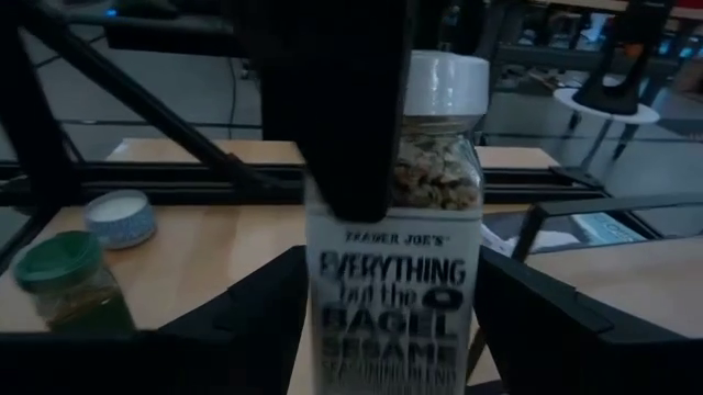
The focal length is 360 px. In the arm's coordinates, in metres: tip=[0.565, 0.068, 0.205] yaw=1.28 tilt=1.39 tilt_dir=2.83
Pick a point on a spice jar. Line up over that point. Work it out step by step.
Spice jar: at (397, 263)
Going straight down, the gripper lands: below the picture
Offset right in the picture ≈ -0.002 m
Offset up in the picture ≈ -0.019 m (as if seen from straight overhead; perspective puts the point's pixel above the landing spot)
Picture right, in the arm's axes = (cos(yaw), sin(yaw)) = (cos(1.28), sin(1.28)) = (0.287, 0.958)
Picture up, in the arm's axes = (-sin(yaw), cos(yaw)) = (-0.958, 0.287)
Move = offset right * picture right + offset up * picture up = -0.002 * (0.287, 0.958) + (-0.019) * (-0.958, 0.287) = (0.018, -0.007) m
Target = tip + move = (0.565, 0.068) + (0.018, -0.007) = (0.583, 0.061) m
Distance to move = sqrt(0.018^2 + (-0.007)^2) = 0.019 m
Already lined up (within 0.02 m)? 0.019 < 0.02, so yes
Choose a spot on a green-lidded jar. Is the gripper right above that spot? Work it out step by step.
Green-lidded jar: at (66, 279)
Going straight down, the gripper lands: below the picture
Offset right in the picture ≈ -0.176 m
Offset up in the picture ≈ 0.073 m
Picture right, in the arm's axes = (cos(yaw), sin(yaw)) = (cos(1.28), sin(1.28)) = (0.287, 0.958)
Picture up, in the arm's axes = (-sin(yaw), cos(yaw)) = (-0.958, 0.287)
Move = offset right * picture right + offset up * picture up = -0.176 * (0.287, 0.958) + 0.073 * (-0.958, 0.287) = (-0.120, -0.148) m
Target = tip + move = (0.565, 0.068) + (-0.120, -0.148) = (0.445, -0.080) m
Distance to move = sqrt((-0.120)^2 + (-0.148)^2) = 0.191 m
Lined up (within 0.02 m)? 0.191 >= 0.02, so no
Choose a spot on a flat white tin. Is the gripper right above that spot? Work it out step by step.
Flat white tin: at (119, 215)
Going straight down, the gripper lands: below the picture
Offset right in the picture ≈ -0.239 m
Offset up in the picture ≈ 0.217 m
Picture right, in the arm's axes = (cos(yaw), sin(yaw)) = (cos(1.28), sin(1.28)) = (0.287, 0.958)
Picture up, in the arm's axes = (-sin(yaw), cos(yaw)) = (-0.958, 0.287)
Move = offset right * picture right + offset up * picture up = -0.239 * (0.287, 0.958) + 0.217 * (-0.958, 0.287) = (-0.276, -0.167) m
Target = tip + move = (0.565, 0.068) + (-0.276, -0.167) = (0.289, -0.099) m
Distance to move = sqrt((-0.276)^2 + (-0.167)^2) = 0.323 m
Lined up (within 0.02 m)? 0.323 >= 0.02, so no
